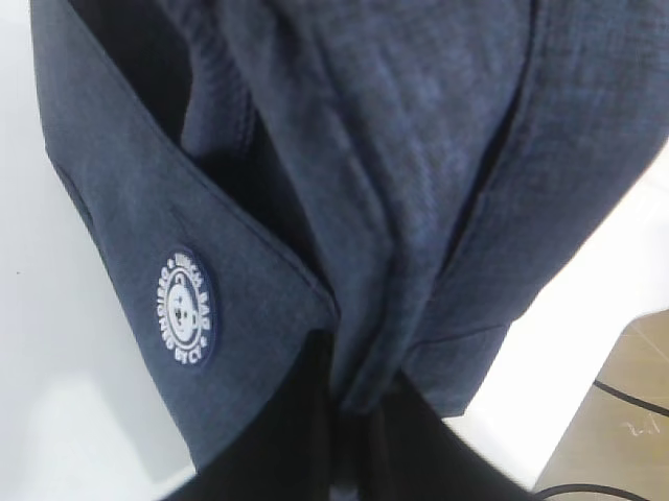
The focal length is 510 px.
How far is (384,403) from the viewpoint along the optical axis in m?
0.086

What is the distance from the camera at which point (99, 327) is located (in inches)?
8.74

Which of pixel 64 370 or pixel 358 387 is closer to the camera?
pixel 358 387

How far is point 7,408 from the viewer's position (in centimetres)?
20.1

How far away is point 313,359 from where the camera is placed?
0.100 m

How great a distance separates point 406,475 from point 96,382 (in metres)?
0.184

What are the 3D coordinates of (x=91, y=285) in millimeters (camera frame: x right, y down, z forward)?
(-107, 23, 228)

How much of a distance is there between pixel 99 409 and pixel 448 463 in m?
0.183

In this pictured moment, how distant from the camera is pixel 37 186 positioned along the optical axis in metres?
0.241

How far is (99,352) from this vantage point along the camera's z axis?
218 mm

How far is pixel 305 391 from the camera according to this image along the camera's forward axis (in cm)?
8.9

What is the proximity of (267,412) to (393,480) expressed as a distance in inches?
1.01

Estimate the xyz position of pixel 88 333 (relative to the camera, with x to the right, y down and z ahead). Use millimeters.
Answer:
(-104, 42, 220)

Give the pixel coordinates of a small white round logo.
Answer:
(187, 310)

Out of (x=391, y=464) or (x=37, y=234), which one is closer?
(x=391, y=464)

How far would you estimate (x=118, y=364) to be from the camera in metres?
0.218

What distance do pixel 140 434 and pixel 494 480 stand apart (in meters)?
0.183

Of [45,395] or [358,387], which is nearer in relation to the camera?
[358,387]
